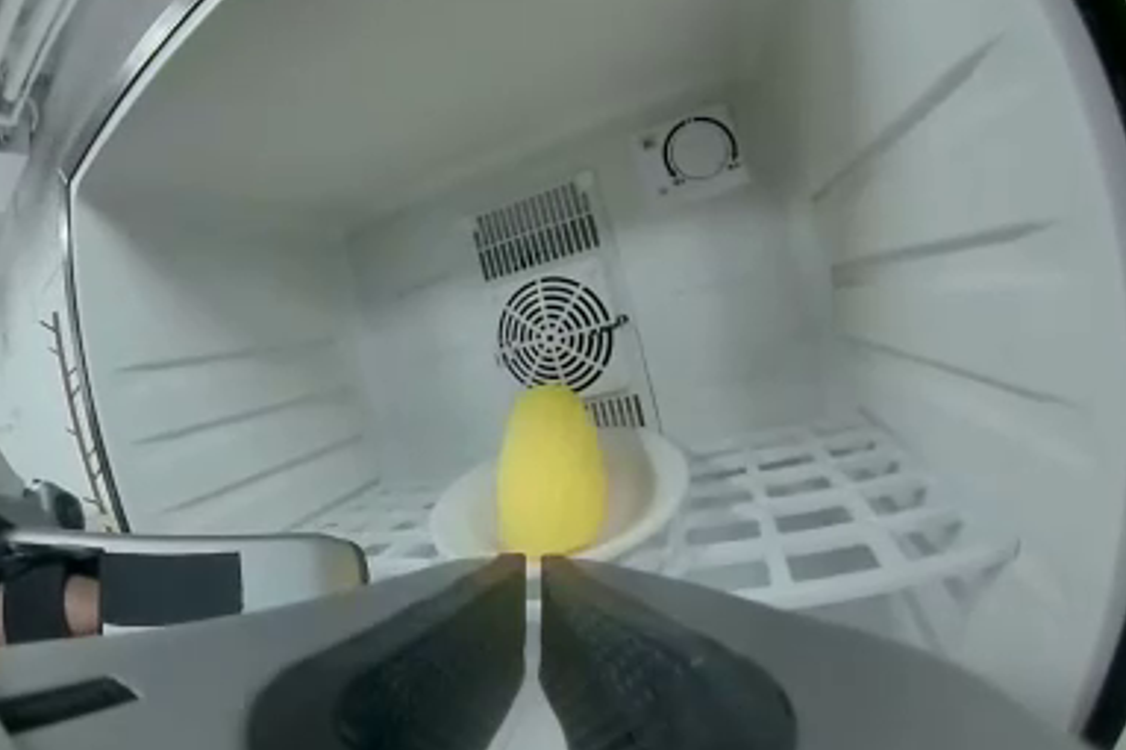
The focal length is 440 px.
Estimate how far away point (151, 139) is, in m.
0.167
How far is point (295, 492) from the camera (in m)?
0.269
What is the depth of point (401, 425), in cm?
34.9
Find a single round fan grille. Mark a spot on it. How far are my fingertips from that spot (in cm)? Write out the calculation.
Where the fingertips would meet: at (512, 540), depth ≈ 10.7 cm
Single round fan grille: at (560, 333), depth ≈ 29.2 cm
Ahead = object depth − fingertip depth = 29.2 − 10.7 = 18.5 cm
Right of the fingertips ≈ 2.0 cm
Down from the fingertips ≈ -5.2 cm
Total distance = √(ahead² + right² + down²) = √(18.5² + 2.0² + (-5.2)²) = 19.3 cm
